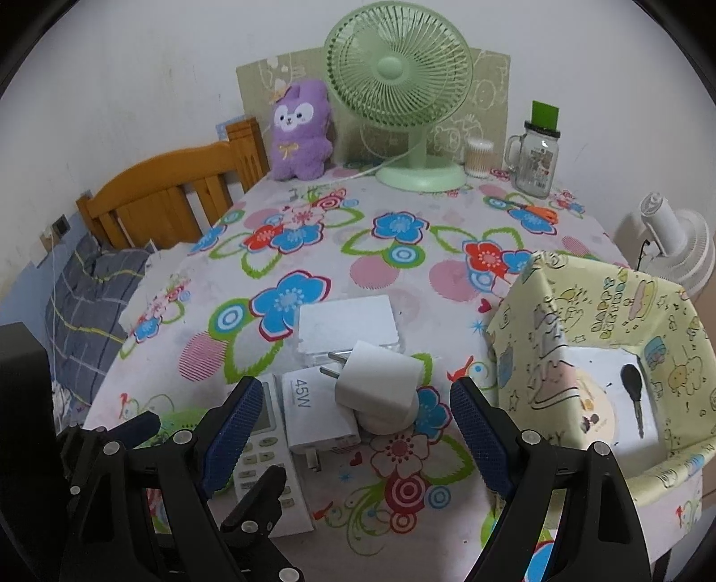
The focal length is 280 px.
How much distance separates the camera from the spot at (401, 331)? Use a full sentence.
Relative to the camera, the spot at (401, 331) sits at a depth of 0.241 meters.
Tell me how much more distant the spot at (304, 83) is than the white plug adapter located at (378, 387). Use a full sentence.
Seen from the camera, the spot at (304, 83) lies further off than the white plug adapter located at (378, 387) by about 0.278 meters.
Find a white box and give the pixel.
(347, 325)
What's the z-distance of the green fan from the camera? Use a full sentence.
The camera is separated from the green fan by 0.285 meters.
